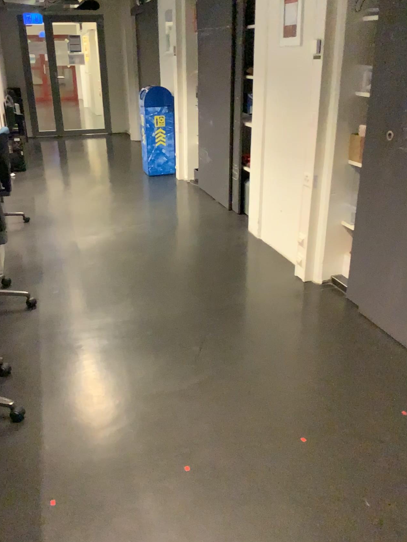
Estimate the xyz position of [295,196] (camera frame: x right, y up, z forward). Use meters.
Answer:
(0.66, 0.53, 3.70)

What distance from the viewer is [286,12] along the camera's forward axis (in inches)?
135

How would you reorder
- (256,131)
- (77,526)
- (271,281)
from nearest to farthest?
1. (77,526)
2. (271,281)
3. (256,131)

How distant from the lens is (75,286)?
3.47m

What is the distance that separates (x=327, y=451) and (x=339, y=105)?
201 centimetres

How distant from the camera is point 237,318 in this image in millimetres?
3085

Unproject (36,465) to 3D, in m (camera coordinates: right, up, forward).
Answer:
(-0.64, -0.75, 1.98)

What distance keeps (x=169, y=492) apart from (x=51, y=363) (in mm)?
1051

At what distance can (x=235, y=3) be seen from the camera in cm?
436

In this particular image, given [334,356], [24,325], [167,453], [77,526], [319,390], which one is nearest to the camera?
[77,526]

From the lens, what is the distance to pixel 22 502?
1825mm

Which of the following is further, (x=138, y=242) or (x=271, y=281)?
(x=138, y=242)

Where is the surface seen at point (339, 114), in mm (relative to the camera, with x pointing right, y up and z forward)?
(817, 942, 3102)

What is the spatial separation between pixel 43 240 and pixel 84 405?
229 centimetres

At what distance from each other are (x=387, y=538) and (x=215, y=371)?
1098 millimetres

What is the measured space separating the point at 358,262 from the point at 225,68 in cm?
260

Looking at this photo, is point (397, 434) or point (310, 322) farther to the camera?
point (310, 322)

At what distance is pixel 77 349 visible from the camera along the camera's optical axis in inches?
109

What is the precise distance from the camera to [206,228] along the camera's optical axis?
4.61 m

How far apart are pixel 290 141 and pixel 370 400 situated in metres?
2.00

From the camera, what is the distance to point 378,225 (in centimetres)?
288

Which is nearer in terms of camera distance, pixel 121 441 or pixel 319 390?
pixel 121 441

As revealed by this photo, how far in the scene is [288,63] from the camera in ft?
11.5
